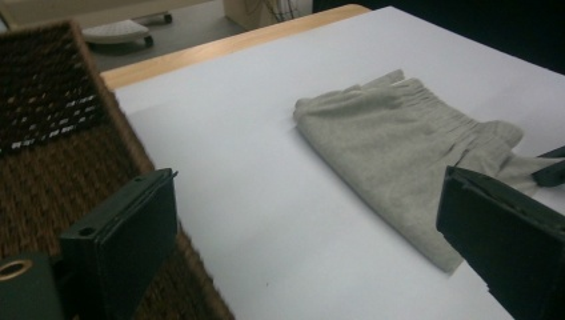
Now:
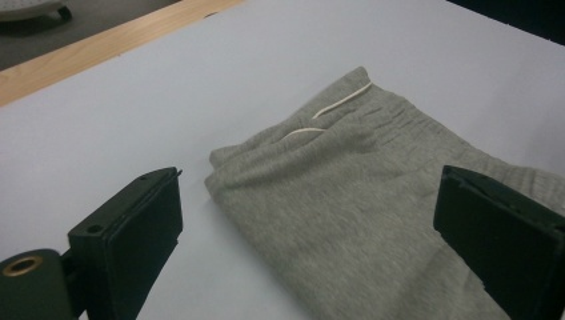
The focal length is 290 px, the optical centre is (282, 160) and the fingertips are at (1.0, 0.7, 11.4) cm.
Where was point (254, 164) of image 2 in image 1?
[325, 104]
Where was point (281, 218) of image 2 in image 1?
[338, 133]
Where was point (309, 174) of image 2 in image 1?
[358, 116]
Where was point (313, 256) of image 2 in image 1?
[356, 153]
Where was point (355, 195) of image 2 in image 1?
[385, 128]
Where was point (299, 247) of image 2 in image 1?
[347, 148]
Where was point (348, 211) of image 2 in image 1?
[379, 134]
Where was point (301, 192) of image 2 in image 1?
[351, 124]
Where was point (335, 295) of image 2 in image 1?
[366, 171]
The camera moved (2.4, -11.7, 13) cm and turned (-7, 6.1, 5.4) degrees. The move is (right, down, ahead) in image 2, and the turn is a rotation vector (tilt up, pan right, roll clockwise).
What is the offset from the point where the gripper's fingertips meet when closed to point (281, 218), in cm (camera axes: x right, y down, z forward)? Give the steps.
Match in image 1: (338, 133)
Lens distortion: small
With the camera's turn undone = (338, 133) rotated by (7, -6.1, -5.4) degrees = (303, 94)
Shift in y = 94 − 218 = -124 px
Pixels from centre = 94 − 160 = -66 px
Depth = (focal length × move down − pixels from centre × move ahead) / shift = (290 × (-11.7) − (-66) × 13) / (-124) = (-3393 − (-858)) / (-124) = -2535 / (-124) = 20.4 cm
Right of the camera = (x − centre x) × depth / focal length = (281 − 282) × 20.4 / 290 = -0.1 cm
Down from the camera = (y − centre y) × depth / focal length = (218 − 160) × 20.4 / 290 = 4.1 cm
From the fingertips = (right, down, depth) − fingertips = (-0.1, 4.1, 20.4) − (1.0, 0.7, 11.4) = (-1.1, 3.4, 9.0) cm
Is that point where the fingertips would close? no
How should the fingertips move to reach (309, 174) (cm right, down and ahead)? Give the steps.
Match in image 1: (358, 116)
Lens distortion: small
With the camera's turn undone = (358, 116) rotated by (7, -6.1, -5.4) degrees = (321, 75)
Shift in y = 75 − 174 = -99 px
Pixels from centre = 75 − 160 = -85 px
Depth = (focal length × move down − pixels from centre × move ahead) / shift = (290 × (-11.7) − (-85) × 13) / (-99) = (-3393 − (-1105)) / (-99) = -2288 / (-99) = 23.1 cm
Right of the camera = (x − centre x) × depth / focal length = (309 − 282) × 23.1 / 290 = 2.2 cm
Down from the camera = (y − centre y) × depth / focal length = (174 − 160) × 23.1 / 290 = 1.1 cm
From the fingertips = (right, down, depth) − fingertips = (2.2, 1.1, 23.1) − (1.0, 0.7, 11.4) = (1.2, 0.4, 11.7) cm
Is that point where the fingertips would close? no
